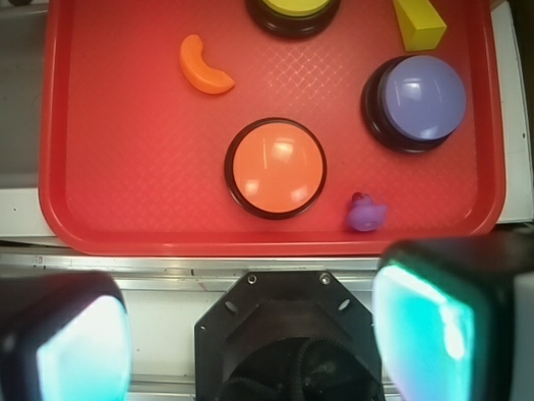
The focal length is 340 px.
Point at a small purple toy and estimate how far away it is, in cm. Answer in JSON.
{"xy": [366, 214], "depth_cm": 28.8}
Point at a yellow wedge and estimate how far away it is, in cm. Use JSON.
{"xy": [416, 18], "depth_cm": 29.8}
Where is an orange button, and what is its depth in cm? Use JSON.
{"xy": [275, 167], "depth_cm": 27.4}
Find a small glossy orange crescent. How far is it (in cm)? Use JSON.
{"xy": [203, 66], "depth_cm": 30.1}
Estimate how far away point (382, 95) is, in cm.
28.4
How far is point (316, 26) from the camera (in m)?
0.298
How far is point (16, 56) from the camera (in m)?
0.324
